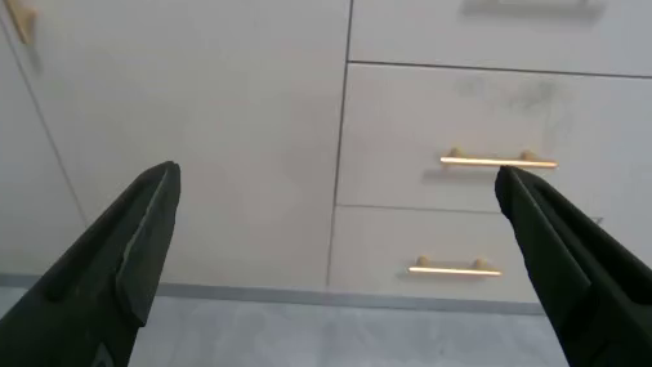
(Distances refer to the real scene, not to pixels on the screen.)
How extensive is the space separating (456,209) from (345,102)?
0.293 meters

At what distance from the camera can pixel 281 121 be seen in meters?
0.575

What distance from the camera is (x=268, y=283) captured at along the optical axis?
847 millimetres

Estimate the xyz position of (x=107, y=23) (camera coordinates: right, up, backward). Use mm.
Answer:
(-251, 184, -473)

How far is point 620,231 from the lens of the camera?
756mm

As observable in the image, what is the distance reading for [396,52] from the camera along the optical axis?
50.2 centimetres

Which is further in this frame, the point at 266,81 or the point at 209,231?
the point at 209,231

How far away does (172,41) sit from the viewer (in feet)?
1.603

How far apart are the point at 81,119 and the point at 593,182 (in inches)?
30.41

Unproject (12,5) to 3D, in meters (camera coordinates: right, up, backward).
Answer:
(-0.351, 0.199, -0.455)

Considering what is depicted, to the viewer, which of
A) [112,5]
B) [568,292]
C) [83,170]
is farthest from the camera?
[83,170]

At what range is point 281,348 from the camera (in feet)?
2.454

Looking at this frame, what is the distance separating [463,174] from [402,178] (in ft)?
0.306

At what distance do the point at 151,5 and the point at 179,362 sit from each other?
574 mm

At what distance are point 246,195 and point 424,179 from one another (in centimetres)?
28.2

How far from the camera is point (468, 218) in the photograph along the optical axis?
731mm

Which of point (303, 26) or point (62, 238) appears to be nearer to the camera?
point (303, 26)

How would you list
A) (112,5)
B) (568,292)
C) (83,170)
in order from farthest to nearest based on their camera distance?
1. (83,170)
2. (112,5)
3. (568,292)

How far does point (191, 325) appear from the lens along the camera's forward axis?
76.7cm

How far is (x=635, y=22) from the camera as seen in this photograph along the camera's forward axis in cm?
49.0

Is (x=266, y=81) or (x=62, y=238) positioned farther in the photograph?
(x=62, y=238)

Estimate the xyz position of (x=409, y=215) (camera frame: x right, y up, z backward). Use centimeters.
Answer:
(14.0, -5.4, -72.0)

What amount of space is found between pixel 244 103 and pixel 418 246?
0.423 m
